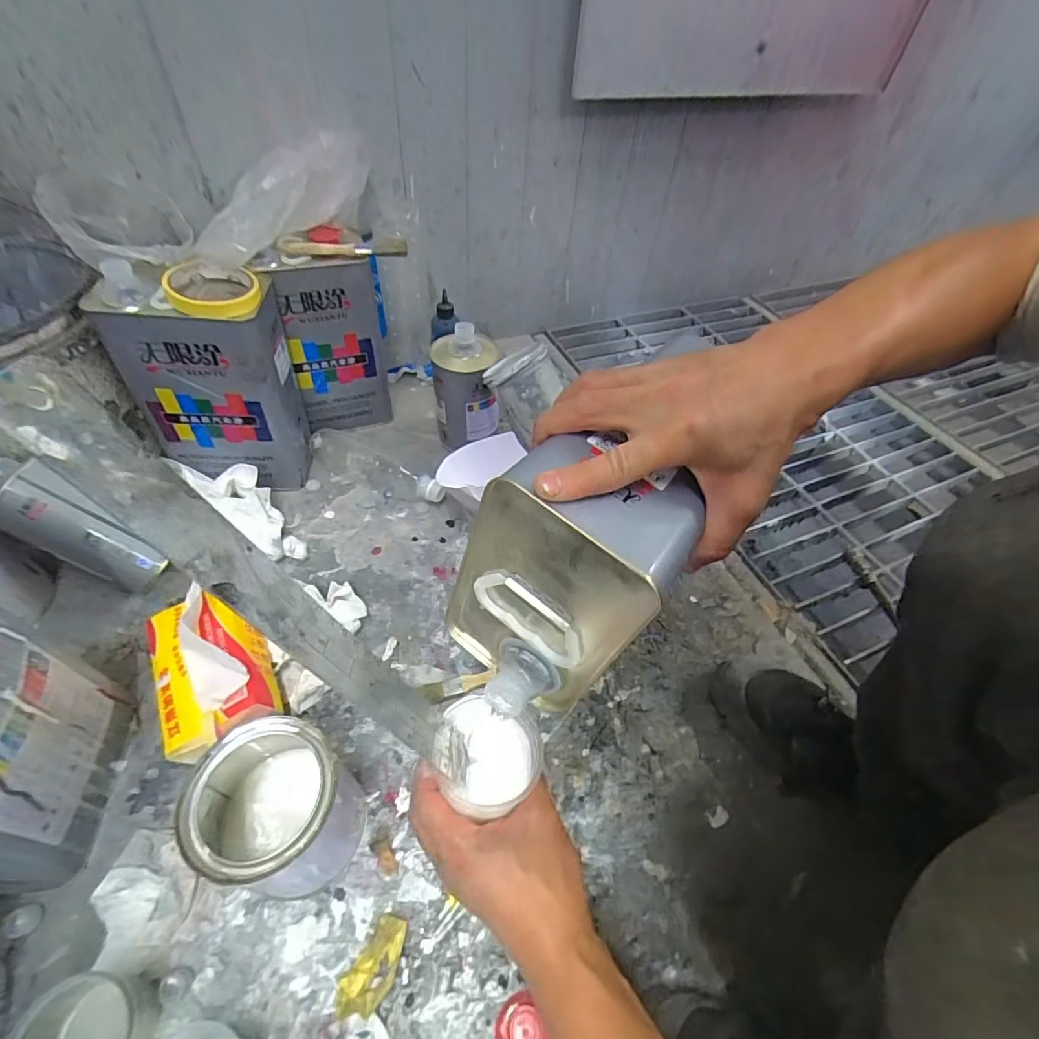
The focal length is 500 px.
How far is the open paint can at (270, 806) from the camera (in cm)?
41.3
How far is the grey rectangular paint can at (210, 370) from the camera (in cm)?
63.2
